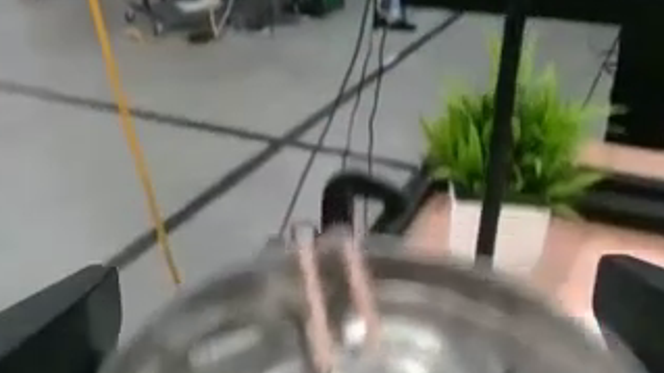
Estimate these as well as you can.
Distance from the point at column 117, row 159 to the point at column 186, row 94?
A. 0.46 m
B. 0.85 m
B. 0.85 m
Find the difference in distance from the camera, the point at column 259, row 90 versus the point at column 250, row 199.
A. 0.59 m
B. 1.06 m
B. 1.06 m
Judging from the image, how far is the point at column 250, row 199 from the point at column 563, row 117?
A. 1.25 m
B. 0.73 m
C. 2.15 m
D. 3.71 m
C. 2.15 m
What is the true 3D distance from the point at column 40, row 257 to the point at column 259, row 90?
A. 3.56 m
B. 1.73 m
B. 1.73 m
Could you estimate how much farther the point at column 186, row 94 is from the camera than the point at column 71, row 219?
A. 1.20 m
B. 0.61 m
A. 1.20 m
